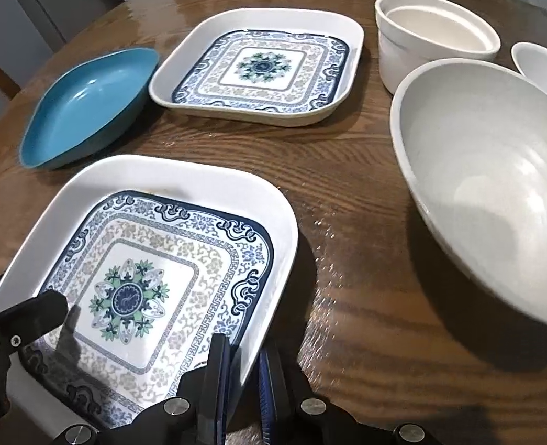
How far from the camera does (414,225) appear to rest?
16.1cm

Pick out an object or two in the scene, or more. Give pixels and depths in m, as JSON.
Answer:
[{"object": "large white bowl", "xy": [511, 186], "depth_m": 0.154}, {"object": "white ramekin", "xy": [433, 34], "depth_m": 0.186}]

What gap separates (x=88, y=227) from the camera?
0.167 meters

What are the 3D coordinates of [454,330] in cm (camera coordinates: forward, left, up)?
(13.2, -8.9, -4.9)

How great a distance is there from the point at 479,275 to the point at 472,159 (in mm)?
100

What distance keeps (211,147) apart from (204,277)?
97 millimetres

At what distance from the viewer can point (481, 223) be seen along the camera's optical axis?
15.0 centimetres

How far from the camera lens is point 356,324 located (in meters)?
0.140

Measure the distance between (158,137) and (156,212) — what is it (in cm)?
7.7

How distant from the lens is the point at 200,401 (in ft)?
0.251

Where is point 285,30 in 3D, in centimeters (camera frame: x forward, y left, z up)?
(26.0, -1.5, 17.7)

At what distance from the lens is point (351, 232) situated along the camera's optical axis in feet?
0.535

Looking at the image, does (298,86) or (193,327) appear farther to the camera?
(298,86)

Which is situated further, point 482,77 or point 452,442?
point 482,77

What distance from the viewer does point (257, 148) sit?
0.651ft

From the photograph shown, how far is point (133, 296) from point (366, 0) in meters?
0.375

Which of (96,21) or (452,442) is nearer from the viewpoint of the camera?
(452,442)

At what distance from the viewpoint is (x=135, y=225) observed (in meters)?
0.164
